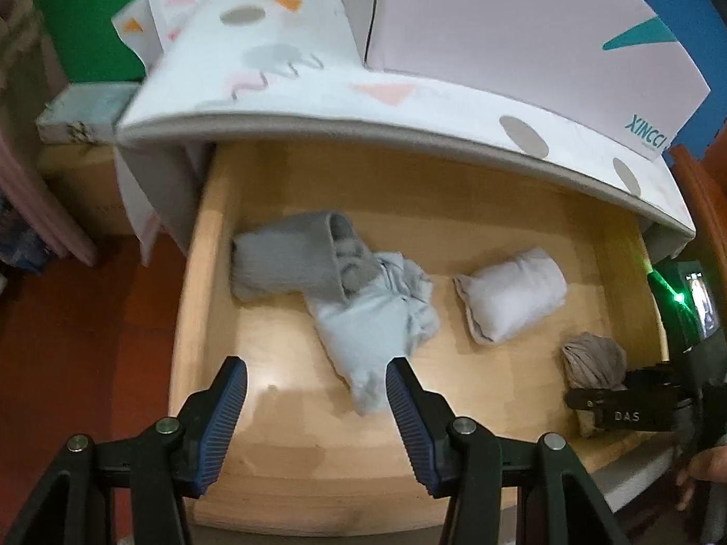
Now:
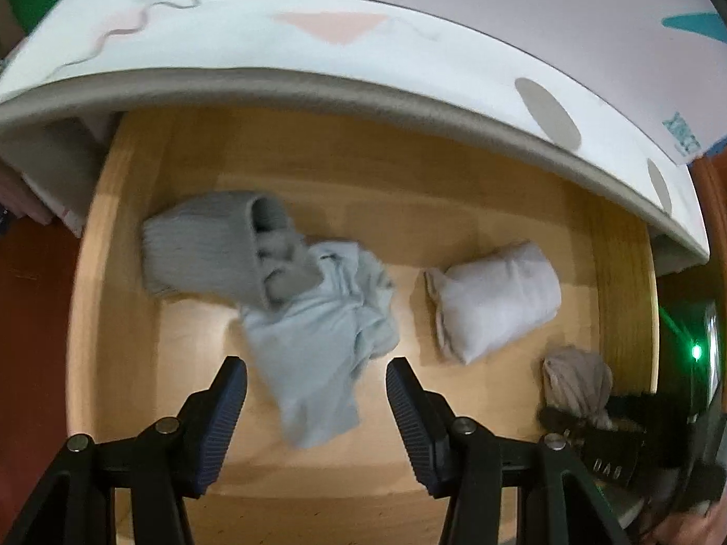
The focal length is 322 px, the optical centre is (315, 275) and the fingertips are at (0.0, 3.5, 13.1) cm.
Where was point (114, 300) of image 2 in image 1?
[214, 303]
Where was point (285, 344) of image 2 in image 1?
[353, 328]
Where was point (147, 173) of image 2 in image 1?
[235, 200]
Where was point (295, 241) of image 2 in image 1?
[361, 245]
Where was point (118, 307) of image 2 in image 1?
[216, 309]
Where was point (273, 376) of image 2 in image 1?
[343, 355]
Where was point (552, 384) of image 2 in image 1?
[572, 366]
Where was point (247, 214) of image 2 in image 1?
[326, 224]
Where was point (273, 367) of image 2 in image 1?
[343, 348]
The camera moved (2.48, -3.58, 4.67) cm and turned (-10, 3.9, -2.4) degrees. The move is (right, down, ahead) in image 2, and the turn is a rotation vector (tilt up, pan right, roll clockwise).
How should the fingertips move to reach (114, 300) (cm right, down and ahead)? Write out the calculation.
Match in image 1: (214, 303)
Lens distortion: too large to triangulate
Depth ≈ 13.0 cm
Right of the camera ≈ -9.5 cm
Down from the camera ≈ 1.2 cm
From the fingertips = (right, down, depth) − fingertips = (-9.5, 1.2, 13.0) − (0.0, 3.5, 13.1) = (-9.5, -2.3, -0.1) cm
Between the fingers? no
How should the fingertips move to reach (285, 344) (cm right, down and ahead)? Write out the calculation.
Match in image 1: (353, 328)
Lens distortion: small
Corrected for the turn = (353, 328) rotated by (10, -3.9, 2.4) degrees = (329, 272)
Disparity in y = 272 − 344 = -72 px
Pixels from centre = 272 − 275 = -3 px
Depth = (focal length × move down − pixels from centre × move ahead) ÷ disparity = (322 × (-3.58) − (-3) × 4.67) ÷ (-72) = (-1152.76 − (-14.01)) ÷ (-72) = -1138.75 ÷ (-72) = 15.8 cm
Right of the camera = (x − centre x) × depth ÷ focal length = (285 − 315) × 15.8 ÷ 322 = -1.5 cm
Down from the camera = (y − centre y) × depth ÷ focal length = (344 − 275) × 15.8 ÷ 322 = 3.4 cm
From the fingertips = (right, down, depth) − fingertips = (-1.5, 3.4, 15.8) − (0.0, 3.5, 13.1) = (-1.5, -0.1, 2.7) cm
Between the fingers? no
